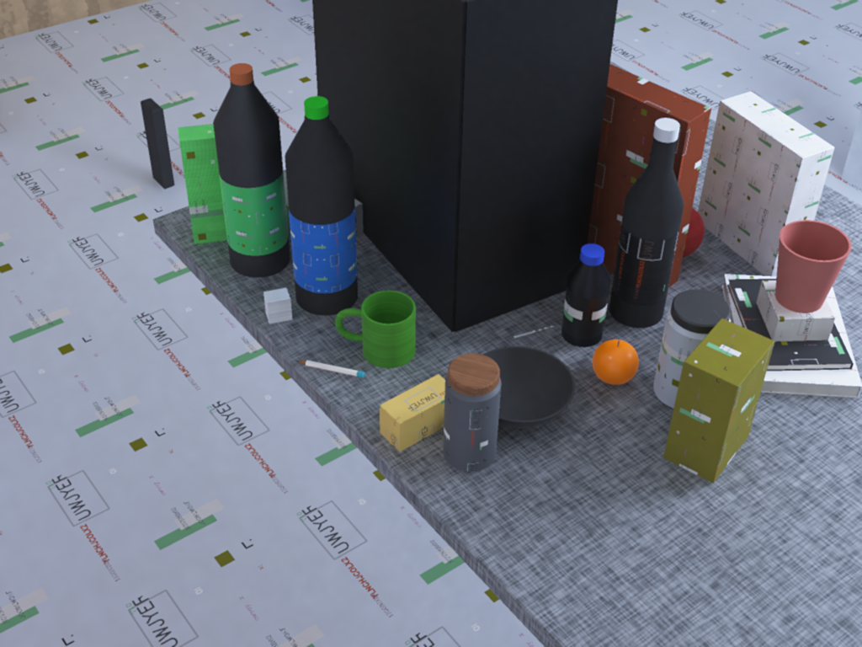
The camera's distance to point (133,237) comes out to 3.08 meters.
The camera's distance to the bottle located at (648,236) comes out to 1.52 meters.
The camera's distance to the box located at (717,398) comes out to 1.33 meters.
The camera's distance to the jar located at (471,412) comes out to 1.34 meters.
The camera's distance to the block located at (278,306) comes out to 1.60 meters.
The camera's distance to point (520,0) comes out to 1.33 meters.
